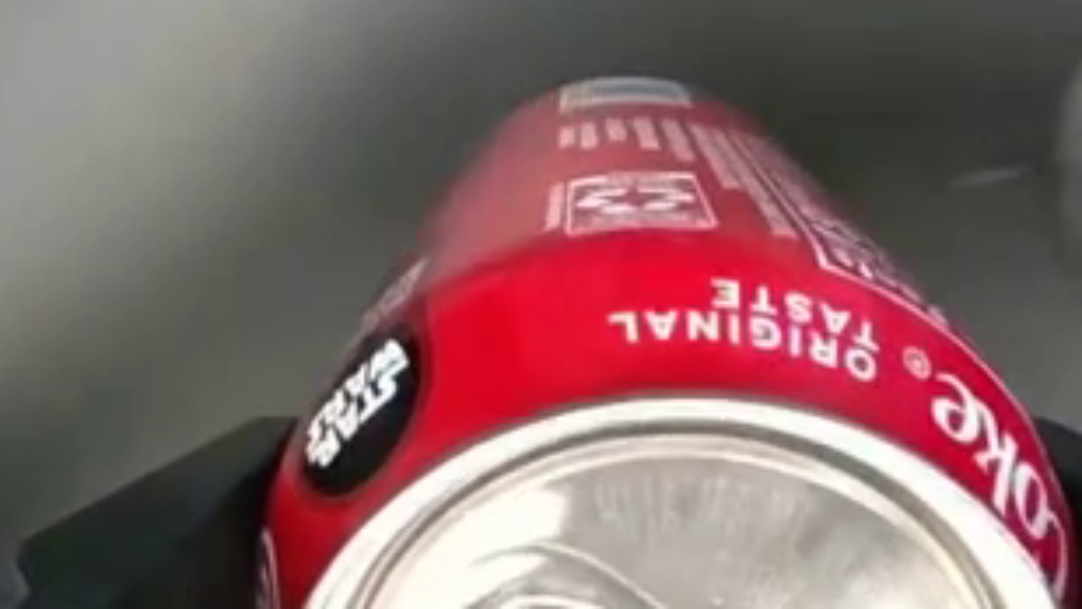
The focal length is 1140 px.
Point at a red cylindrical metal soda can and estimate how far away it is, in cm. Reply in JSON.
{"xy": [663, 582], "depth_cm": 7.1}
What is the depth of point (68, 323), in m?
0.200
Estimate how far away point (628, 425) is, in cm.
6.8
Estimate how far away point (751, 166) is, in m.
0.110
